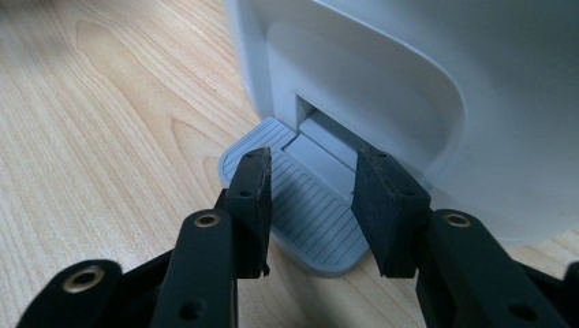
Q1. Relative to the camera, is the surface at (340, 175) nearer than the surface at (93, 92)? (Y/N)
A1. Y.

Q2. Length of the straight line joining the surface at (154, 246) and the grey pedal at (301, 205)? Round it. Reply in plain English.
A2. Roughly 2 inches.

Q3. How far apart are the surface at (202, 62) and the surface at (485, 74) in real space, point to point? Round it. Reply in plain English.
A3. Looks like 6 inches.

